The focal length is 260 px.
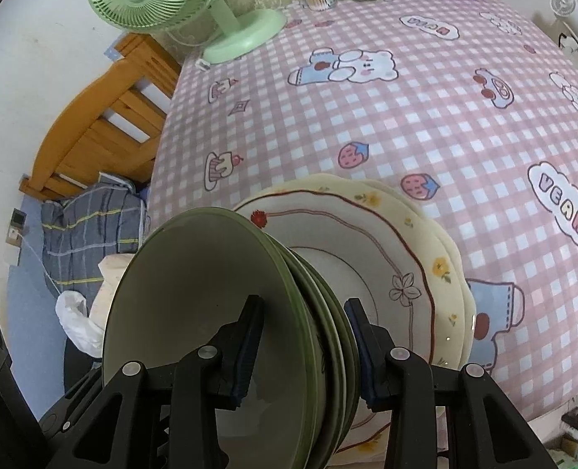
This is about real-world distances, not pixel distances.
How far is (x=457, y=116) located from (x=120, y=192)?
0.942m

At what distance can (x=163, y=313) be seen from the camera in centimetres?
12.8

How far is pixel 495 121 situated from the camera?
0.174m

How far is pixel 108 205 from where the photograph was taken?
0.709m

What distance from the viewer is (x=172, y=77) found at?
1.599ft

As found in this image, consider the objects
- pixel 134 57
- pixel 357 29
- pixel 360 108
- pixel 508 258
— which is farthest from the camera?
pixel 134 57

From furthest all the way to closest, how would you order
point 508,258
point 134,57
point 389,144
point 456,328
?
point 134,57
point 389,144
point 508,258
point 456,328

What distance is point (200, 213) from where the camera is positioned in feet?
0.321

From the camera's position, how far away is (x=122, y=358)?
11.0 cm

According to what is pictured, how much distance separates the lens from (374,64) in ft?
0.806

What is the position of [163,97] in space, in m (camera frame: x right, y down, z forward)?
(-0.345, -0.373, 0.567)

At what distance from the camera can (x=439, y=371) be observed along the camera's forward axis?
67 mm

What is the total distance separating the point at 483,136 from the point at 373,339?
0.221m

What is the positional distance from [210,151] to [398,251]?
0.249 m

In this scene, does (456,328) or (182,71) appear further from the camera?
(182,71)

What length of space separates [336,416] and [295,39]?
1.434ft

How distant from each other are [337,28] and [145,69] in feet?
1.459

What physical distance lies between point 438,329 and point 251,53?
442 mm

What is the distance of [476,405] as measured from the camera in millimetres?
45

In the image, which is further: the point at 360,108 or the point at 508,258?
the point at 360,108

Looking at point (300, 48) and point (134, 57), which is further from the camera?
point (134, 57)

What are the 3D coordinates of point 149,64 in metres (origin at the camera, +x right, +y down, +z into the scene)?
(-0.328, -0.393, 0.430)

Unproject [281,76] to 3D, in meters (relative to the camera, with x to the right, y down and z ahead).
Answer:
(-0.013, -0.208, 0.292)
